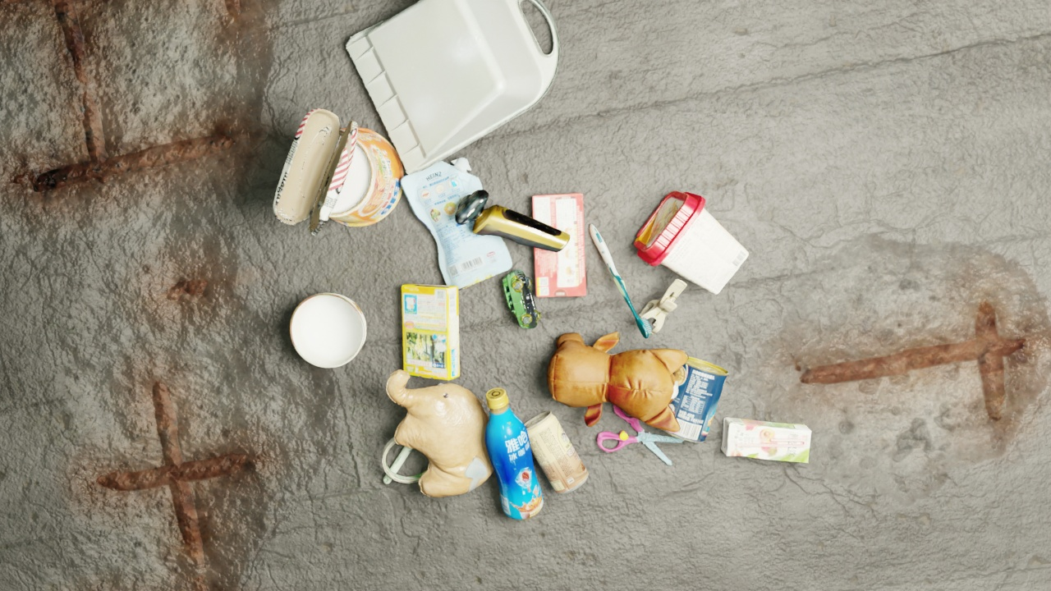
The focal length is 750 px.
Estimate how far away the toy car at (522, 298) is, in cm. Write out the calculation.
Endpoints: (512, 270), (528, 328)
Real span ≈ 9.1 cm
Span in the image = √((528 − 512)² + (328 − 270)²) = 60 px
Depth = focal length × real span ÷ span in the image = 750 × 9.1 ÷ 60 = 113.8 cm
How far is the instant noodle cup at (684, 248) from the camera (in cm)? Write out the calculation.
Endpoints: (652, 211), (732, 277)
Real span ≈ 14.7 cm
Span in the image = √((732 − 652)² + (277 − 211)²) = 104 px
Depth = focal length × real span ÷ span in the image = 750 × 14.7 ÷ 104 = 106.0 cm
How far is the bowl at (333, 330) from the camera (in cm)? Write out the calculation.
Endpoints: (289, 330), (367, 330)
Real span ≈ 11.8 cm
Span in the image = 367 − 289 = 78 px
Depth = focal length × real span ÷ span in the image = 750 × 11.8 ÷ 78 = 113.5 cm
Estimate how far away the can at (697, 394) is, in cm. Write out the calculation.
Endpoints: (709, 362), (683, 439)
Real span ≈ 12.0 cm
Span in the image = √((709 − 683)² + (439 − 362)²) = 81 px
Depth = focal length × real span ÷ span in the image = 750 × 12.0 ÷ 81 = 111.1 cm
